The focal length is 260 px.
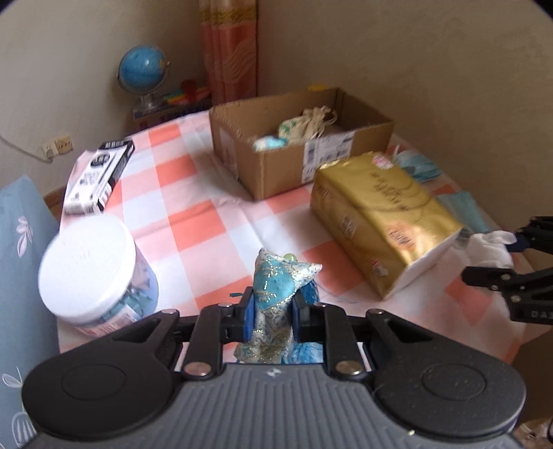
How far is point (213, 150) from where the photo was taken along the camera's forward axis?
371mm

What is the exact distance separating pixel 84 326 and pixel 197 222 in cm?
16.7

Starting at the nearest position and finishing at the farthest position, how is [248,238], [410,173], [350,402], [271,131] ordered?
[350,402]
[248,238]
[410,173]
[271,131]

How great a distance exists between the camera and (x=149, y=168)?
349mm

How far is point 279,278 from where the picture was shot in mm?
138

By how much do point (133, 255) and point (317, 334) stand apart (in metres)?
0.15

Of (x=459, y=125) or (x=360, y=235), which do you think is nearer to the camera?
(x=360, y=235)

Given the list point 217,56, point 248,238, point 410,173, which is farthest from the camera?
point 217,56

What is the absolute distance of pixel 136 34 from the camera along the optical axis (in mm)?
754

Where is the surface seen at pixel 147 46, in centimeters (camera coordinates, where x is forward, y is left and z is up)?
(74.9, 51.6, 75.9)

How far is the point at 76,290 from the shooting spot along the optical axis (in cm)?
14.9

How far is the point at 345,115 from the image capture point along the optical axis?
40.7cm

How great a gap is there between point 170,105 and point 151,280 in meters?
0.97

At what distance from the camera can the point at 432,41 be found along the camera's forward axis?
27.1 cm

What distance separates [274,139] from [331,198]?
10.6 centimetres

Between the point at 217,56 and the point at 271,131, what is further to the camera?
the point at 217,56

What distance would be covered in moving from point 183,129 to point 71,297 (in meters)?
0.36

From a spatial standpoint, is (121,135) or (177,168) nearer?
(177,168)

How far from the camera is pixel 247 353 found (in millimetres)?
127

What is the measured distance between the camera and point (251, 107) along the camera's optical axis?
13.69 inches

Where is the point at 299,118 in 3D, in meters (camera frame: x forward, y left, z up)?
(0.376, -0.040, 0.179)

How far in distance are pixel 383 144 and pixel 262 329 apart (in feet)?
1.08

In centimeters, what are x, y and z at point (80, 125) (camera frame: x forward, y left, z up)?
(90.3, 93.2, 51.4)
